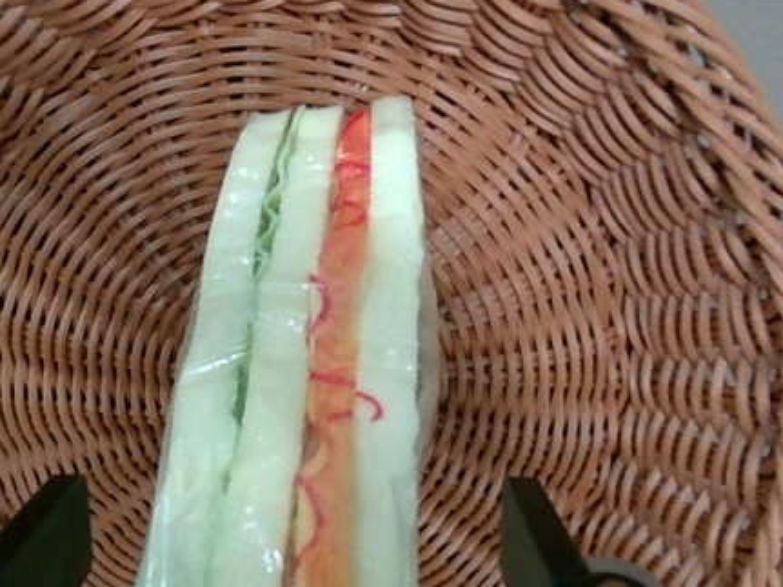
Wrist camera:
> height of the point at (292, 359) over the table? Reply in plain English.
Its height is 3.5 in.
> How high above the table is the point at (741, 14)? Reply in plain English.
Its height is 0.0 in.
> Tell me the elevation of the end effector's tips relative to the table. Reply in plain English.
I'd estimate 2.9 in.
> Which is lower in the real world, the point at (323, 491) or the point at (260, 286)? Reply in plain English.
It's the point at (260, 286).
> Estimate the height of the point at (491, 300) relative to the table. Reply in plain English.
It's 0.6 in up.
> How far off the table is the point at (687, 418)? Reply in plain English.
It's 1.2 in up.
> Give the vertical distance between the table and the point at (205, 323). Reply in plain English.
Its height is 3.1 in.
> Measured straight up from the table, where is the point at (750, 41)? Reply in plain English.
Its height is 0.0 in.
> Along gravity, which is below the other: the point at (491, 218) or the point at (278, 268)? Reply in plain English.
It's the point at (491, 218).
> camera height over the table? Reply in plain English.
The camera is at 8.9 in.
